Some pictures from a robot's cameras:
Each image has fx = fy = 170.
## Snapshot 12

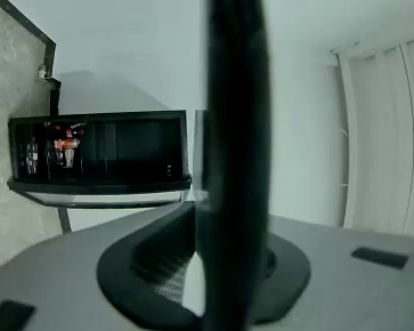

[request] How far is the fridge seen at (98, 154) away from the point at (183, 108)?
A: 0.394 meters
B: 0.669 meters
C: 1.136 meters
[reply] B
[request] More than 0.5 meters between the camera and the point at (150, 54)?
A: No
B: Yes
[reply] B
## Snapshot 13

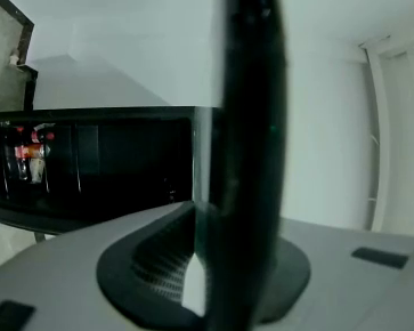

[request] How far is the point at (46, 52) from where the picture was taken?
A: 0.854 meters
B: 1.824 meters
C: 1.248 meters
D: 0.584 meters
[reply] D
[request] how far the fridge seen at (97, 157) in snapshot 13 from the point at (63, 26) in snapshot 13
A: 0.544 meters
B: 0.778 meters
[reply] B
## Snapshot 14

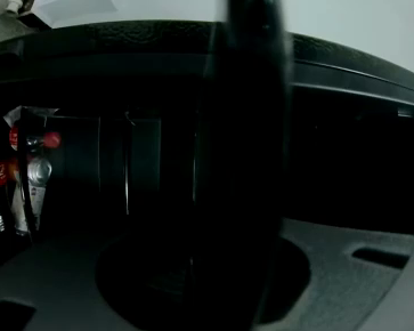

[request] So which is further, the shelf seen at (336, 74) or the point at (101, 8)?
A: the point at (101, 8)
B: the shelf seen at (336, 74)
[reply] A
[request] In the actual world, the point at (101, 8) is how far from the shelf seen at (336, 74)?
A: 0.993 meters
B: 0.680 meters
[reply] B
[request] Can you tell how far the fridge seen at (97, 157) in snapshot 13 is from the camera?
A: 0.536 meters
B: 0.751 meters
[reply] B
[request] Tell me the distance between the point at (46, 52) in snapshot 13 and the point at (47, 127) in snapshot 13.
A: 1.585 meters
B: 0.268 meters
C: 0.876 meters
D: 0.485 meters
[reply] D
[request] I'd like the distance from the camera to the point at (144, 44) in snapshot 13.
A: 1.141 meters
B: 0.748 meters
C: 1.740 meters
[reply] B
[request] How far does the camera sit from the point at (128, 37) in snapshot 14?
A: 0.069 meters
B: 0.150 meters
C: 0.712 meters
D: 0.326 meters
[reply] A
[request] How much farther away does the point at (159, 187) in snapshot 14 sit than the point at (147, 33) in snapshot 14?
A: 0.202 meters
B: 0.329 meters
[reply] B
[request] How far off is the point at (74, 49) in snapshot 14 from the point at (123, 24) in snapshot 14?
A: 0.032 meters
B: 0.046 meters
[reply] A
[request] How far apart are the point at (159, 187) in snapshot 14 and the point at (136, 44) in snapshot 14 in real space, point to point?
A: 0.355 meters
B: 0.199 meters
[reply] A
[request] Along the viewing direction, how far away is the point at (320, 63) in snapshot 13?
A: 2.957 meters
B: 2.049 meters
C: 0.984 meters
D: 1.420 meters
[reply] C
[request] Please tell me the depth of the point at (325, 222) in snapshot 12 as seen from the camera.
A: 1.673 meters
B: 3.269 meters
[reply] A
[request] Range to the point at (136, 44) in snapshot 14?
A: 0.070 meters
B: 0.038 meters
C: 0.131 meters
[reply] A
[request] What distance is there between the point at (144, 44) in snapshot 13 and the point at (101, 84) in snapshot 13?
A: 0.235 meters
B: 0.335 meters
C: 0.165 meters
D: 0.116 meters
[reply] B
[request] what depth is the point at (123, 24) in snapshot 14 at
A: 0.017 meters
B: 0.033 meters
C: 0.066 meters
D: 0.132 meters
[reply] C
